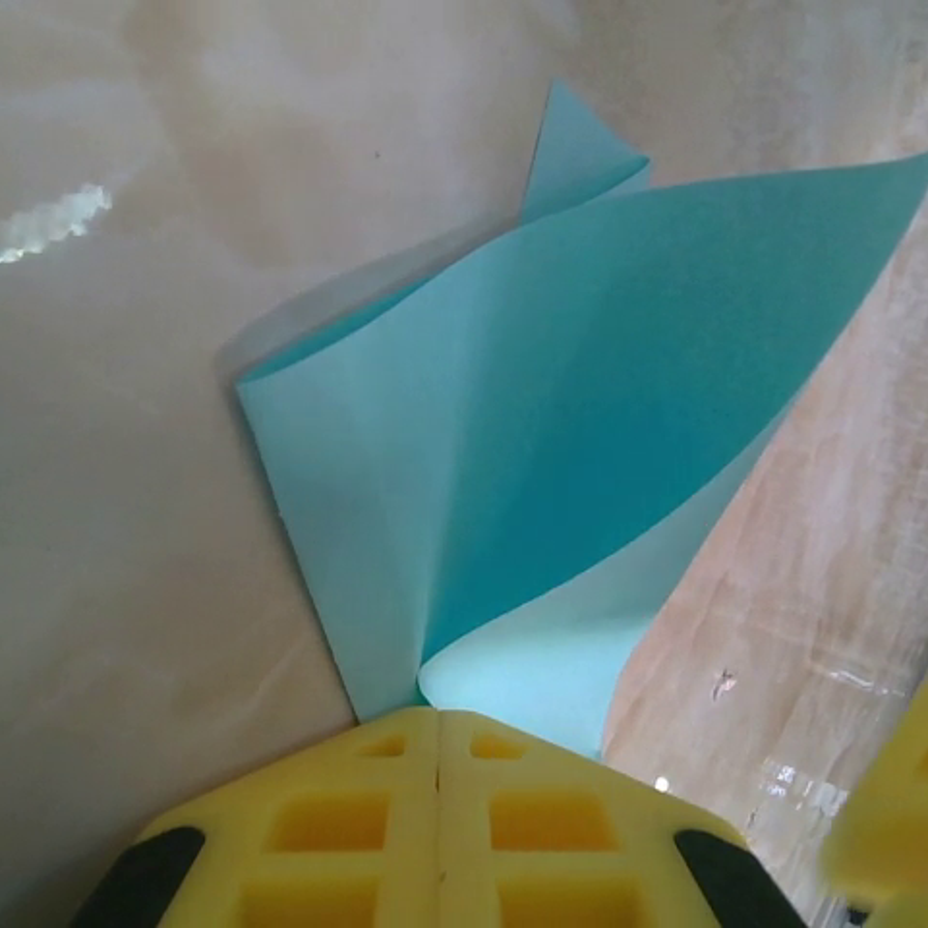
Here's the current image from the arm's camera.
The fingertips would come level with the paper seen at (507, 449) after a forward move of 1.8 cm.
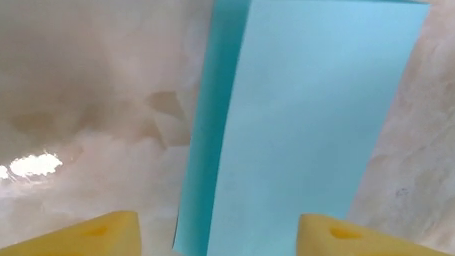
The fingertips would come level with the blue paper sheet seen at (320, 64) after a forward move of 6.4 cm.
